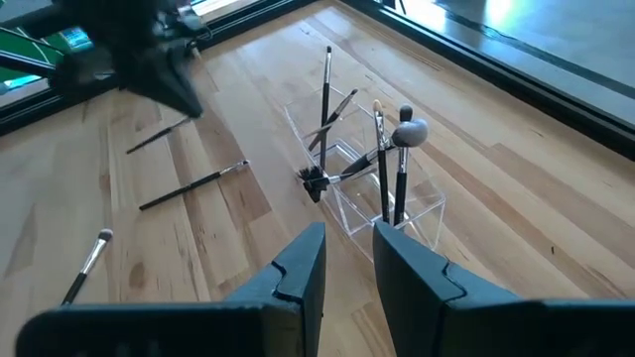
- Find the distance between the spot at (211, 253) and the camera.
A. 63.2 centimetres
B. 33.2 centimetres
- B
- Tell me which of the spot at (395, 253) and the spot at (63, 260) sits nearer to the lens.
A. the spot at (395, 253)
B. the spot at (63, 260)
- A
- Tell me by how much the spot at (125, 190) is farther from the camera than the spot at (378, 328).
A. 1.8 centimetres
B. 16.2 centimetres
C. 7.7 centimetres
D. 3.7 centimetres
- B
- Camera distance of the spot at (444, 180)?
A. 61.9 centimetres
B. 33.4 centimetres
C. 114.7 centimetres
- B
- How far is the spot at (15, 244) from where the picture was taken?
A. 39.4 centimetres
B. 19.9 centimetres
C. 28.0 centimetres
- A
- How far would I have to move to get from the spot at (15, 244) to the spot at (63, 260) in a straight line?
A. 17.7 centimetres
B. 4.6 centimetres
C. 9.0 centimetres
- C
